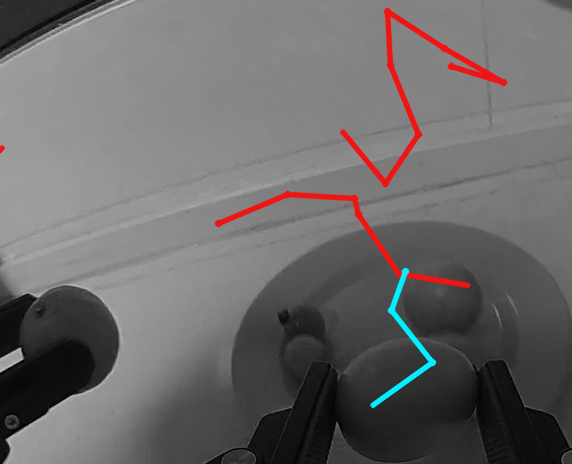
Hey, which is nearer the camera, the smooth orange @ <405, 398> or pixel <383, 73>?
Going with the smooth orange @ <405, 398>.

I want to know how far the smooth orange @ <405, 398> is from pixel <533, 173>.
Close to 38.6 cm.

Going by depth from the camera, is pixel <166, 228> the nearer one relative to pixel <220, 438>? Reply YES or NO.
NO.

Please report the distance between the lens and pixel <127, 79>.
I'd say 38.8 cm.

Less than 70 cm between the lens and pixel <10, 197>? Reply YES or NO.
YES.

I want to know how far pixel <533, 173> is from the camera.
Maybe 40.5 cm.

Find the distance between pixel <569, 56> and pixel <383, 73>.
My estimate is 18.8 cm.

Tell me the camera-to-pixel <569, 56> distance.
Approximately 36.2 cm.

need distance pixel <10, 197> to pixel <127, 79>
The distance is about 20.1 cm.

